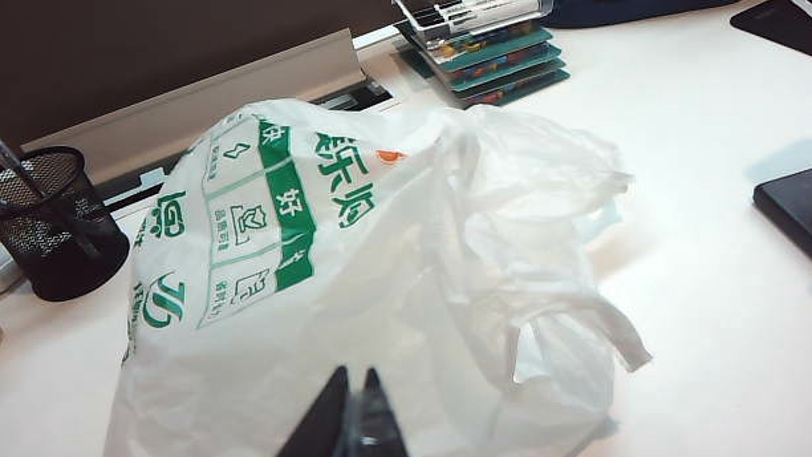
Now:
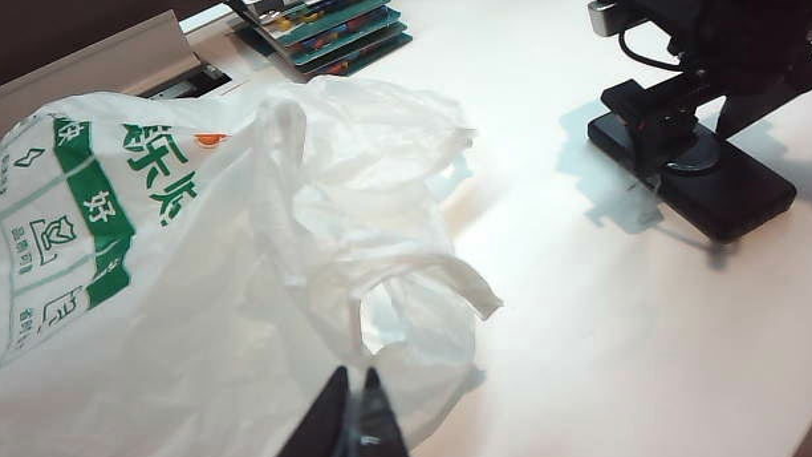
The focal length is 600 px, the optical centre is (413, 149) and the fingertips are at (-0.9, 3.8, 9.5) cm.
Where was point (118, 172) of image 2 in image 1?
[309, 174]
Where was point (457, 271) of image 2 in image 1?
[612, 318]
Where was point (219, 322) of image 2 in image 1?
[379, 322]
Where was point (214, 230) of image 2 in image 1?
[387, 239]
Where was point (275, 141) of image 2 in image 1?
[453, 168]
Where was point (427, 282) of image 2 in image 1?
[574, 323]
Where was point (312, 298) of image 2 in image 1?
[473, 319]
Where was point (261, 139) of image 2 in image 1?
[441, 164]
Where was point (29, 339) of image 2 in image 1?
[224, 308]
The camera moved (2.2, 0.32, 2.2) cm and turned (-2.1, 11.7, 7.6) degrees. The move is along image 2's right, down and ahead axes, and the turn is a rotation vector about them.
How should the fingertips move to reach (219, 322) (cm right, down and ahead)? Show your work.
Match in image 1: (379, 322)
Lens distortion: small
With the camera's turn undone = (379, 322) rotated by (2.1, -11.7, -7.6) degrees = (277, 314)
Disparity in x = 277 - 219 = 58 px
Pixels from centre = 277 - 413 = -136 px
Depth = (focal length * move right - pixels from centre * move ahead) / disparity = (600 * 2.2 - (-136) * 2.2) / 58 = (1320 - (-299.2)) / 58 = 1619.2 / 58 = 27.9 cm
Right of the camera = (x - centre x) * depth / focal length = (219 - 413) * 27.9 / 600 = -9.0 cm
Down from the camera = (y - centre y) * depth / focal length = (322 - 149) * 27.9 / 600 = 8.0 cm
From the fingertips = (right, down, depth) - fingertips = (-9.0, 8.0, 27.9) - (-0.9, 3.8, 9.5) = (-8.1, 4.2, 18.4) cm
Between the fingers? no
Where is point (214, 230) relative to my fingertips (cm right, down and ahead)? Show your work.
Match in image 1: (387, 239)
Lens distortion: small
With the camera's turn undone = (387, 239) rotated by (2.1, -11.7, -7.6) degrees = (273, 230)
Disparity in x = 273 - 214 = 59 px
Pixels from centre = 273 - 413 = -140 px
Depth = (focal length * move right - pixels from centre * move ahead) / disparity = (600 * 2.2 - (-140) * 2.2) / 59 = (1320 - (-308)) / 59 = 1628 / 59 = 27.6 cm
Right of the camera = (x - centre x) * depth / focal length = (214 - 413) * 27.6 / 600 = -9.2 cm
Down from the camera = (y - centre y) * depth / focal length = (230 - 149) * 27.6 / 600 = 3.7 cm
From the fingertips = (right, down, depth) - fingertips = (-9.2, 3.7, 27.6) - (-0.9, 3.8, 9.5) = (-8.3, -0.1, 18.1) cm
Between the fingers? no
